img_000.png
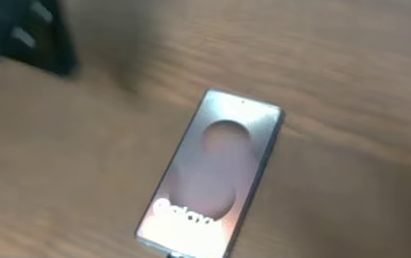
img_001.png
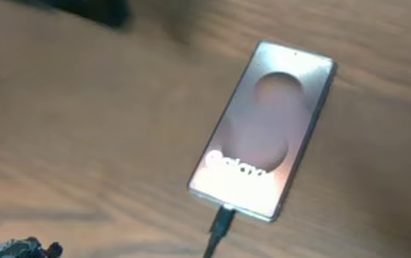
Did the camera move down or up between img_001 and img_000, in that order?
up
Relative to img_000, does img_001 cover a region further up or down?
down
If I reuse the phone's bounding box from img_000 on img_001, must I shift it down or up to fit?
up
